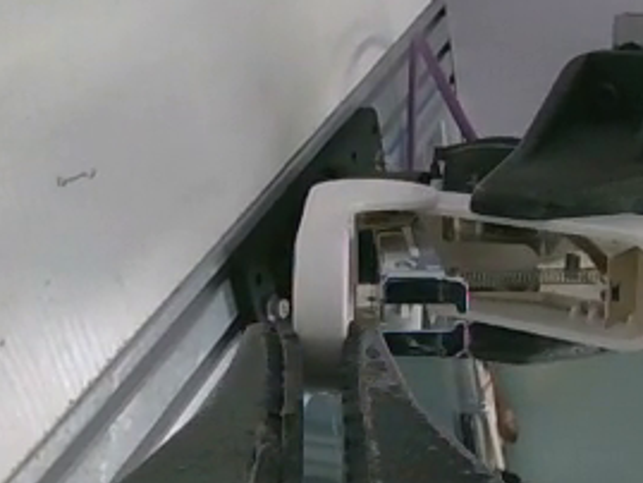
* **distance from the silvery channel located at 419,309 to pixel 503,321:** 0.024 meters.
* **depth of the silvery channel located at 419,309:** 0.158 meters.
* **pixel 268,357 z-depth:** 0.124 meters.
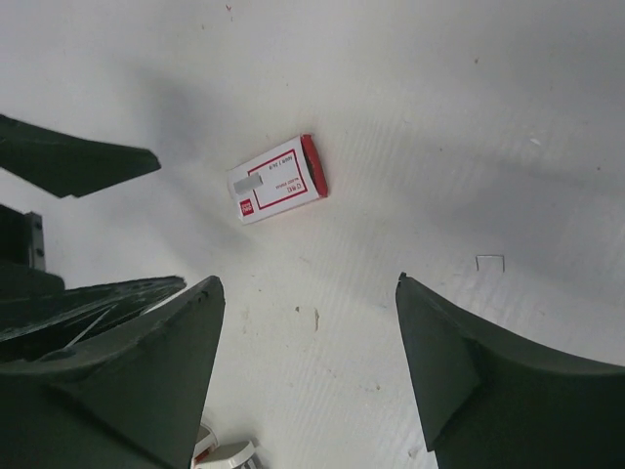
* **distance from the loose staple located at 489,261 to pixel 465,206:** 0.029 meters.
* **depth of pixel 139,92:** 0.326 meters.
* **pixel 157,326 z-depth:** 0.090 meters.
